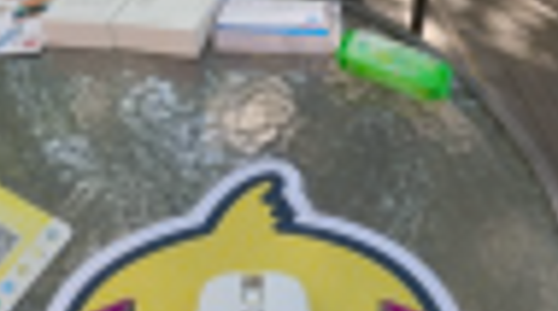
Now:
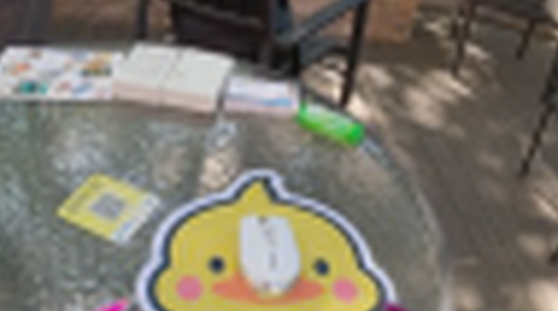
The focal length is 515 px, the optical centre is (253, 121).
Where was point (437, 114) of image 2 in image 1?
[523, 40]
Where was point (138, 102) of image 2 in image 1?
[84, 49]
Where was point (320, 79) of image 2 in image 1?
[386, 0]
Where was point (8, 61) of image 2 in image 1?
out of view
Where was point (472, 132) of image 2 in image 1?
out of view
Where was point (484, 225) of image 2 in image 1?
out of view
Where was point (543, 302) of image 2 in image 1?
out of view
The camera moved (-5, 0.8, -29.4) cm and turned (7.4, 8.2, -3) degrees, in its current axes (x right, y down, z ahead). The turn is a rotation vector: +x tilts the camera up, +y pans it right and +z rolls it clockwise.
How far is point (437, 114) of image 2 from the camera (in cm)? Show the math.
Match in image 1: (523, 40)
Lens distortion: too large to triangulate
Estimated depth ≈ 219.2 cm
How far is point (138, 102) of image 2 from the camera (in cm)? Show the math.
Match in image 1: (84, 49)
Lens distortion: too large to triangulate
Estimated depth ≈ 70.8 cm
